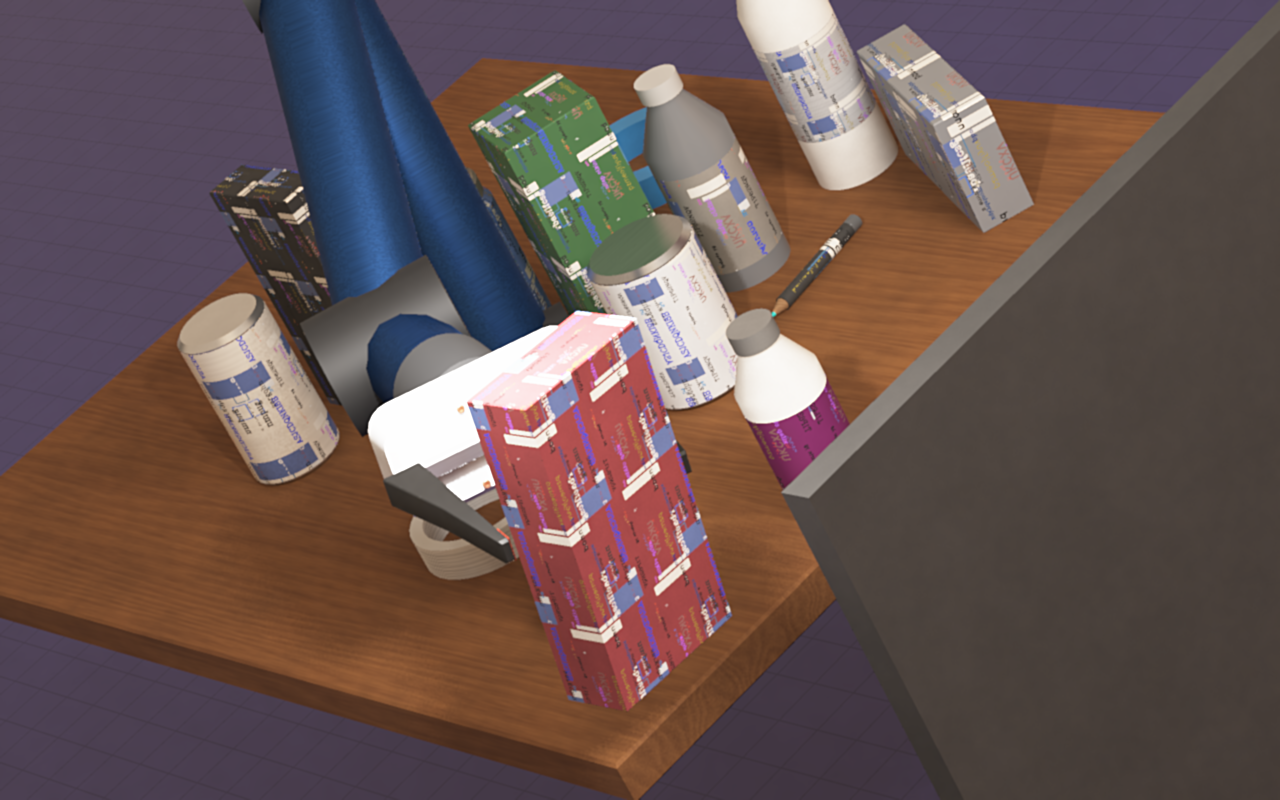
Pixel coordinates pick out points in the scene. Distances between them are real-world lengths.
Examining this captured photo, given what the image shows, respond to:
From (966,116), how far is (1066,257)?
581 millimetres

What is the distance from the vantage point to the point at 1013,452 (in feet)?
6.876

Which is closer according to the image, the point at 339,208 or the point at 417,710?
the point at 339,208

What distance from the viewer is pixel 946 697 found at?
82.07 inches

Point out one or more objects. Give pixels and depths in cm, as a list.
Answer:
- box (945, 128): 267.4 cm

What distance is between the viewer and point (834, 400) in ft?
8.150

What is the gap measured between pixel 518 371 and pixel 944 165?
2.599 feet

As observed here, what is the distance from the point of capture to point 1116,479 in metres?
2.146

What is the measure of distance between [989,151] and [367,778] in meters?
1.236

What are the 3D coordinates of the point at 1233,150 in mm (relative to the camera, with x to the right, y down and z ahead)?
(311, -131, 2176)

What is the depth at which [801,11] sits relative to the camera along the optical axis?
278.1 centimetres

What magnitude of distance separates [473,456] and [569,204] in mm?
612

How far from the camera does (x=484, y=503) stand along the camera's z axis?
2705 mm

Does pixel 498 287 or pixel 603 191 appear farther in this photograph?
pixel 603 191

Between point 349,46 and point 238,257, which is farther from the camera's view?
point 238,257

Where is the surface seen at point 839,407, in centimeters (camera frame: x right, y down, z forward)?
(12.0, 0.4, 248.9)

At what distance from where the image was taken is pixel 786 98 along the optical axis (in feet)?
9.248

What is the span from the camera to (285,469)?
2.837 m
